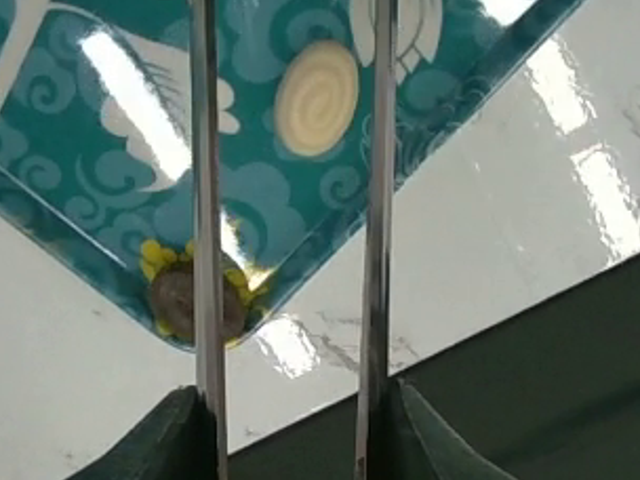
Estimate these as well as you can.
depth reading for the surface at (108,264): 301 mm
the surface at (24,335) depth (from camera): 317 mm
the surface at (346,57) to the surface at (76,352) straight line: 154 mm
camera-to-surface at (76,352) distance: 320 mm
